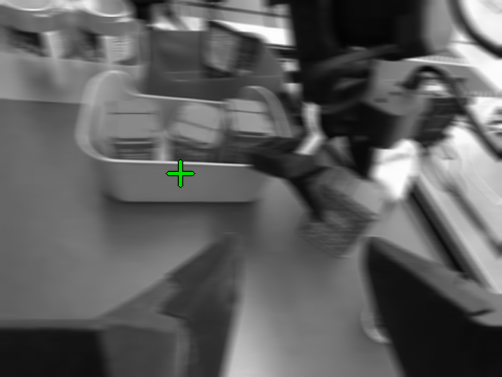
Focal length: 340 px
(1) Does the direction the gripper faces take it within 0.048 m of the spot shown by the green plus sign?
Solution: no
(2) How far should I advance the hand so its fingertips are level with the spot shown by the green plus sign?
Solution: 0.225 m
